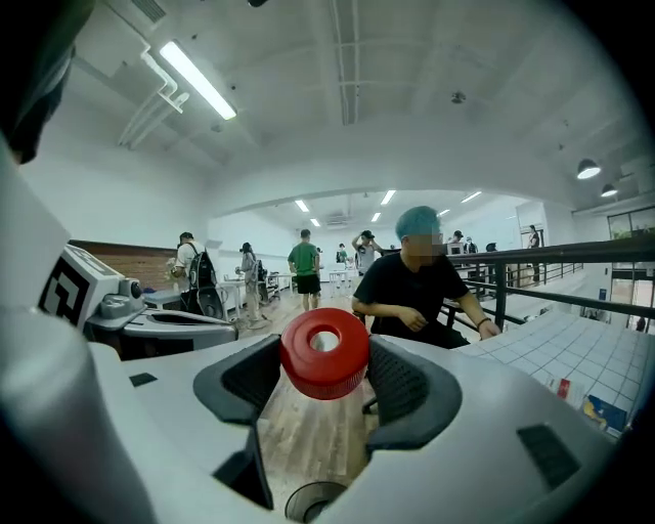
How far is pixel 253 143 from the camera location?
214.7 centimetres

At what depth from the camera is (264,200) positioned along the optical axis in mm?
2415

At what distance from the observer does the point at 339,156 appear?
221.0cm

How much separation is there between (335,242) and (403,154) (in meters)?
4.006

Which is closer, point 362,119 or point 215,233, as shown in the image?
point 362,119

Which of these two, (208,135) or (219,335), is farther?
(208,135)

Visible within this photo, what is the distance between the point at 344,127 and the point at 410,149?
3.856 ft

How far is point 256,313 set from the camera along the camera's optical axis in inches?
111.93

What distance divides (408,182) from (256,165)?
2.615 m

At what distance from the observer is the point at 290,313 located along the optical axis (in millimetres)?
3129

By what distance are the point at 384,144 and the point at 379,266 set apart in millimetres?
2408

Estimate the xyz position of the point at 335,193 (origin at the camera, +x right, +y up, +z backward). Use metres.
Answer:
(0.172, 1.050, -2.397)

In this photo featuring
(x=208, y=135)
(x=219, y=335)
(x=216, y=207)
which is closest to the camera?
(x=219, y=335)

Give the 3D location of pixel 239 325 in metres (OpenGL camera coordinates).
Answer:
(-1.499, -1.201, -2.409)

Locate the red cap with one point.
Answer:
[323,352]

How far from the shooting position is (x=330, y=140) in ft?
7.221

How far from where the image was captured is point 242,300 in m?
3.485

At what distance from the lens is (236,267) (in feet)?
11.224
